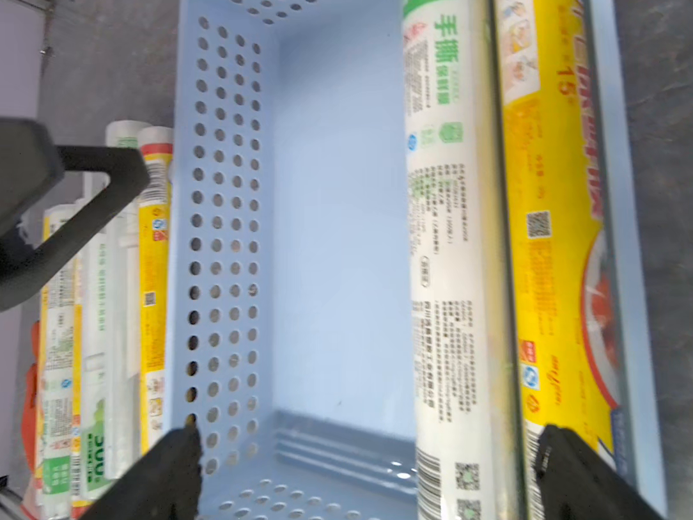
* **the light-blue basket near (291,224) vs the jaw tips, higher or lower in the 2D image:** higher
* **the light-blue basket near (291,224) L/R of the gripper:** left
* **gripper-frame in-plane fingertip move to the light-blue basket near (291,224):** left by 56 mm / down by 63 mm
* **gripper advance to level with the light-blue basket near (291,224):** 224 mm
